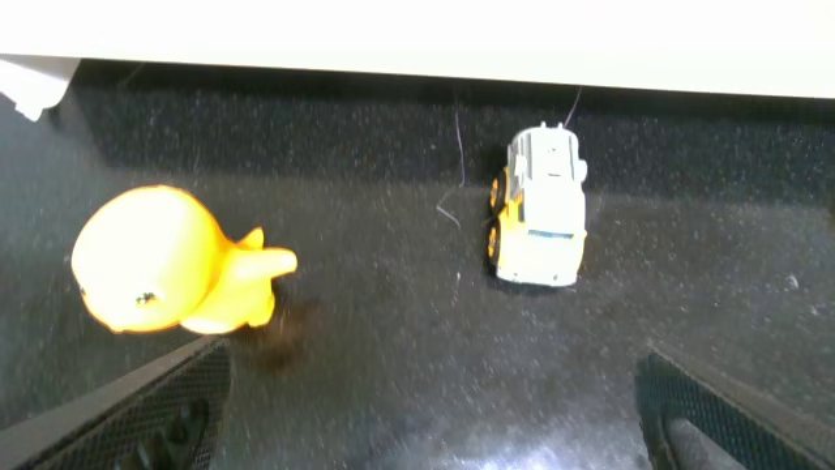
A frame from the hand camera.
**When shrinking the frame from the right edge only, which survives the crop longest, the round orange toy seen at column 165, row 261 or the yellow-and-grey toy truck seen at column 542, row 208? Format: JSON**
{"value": "the round orange toy"}

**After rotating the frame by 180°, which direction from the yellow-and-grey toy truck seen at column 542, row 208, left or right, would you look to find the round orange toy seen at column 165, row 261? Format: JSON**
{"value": "right"}

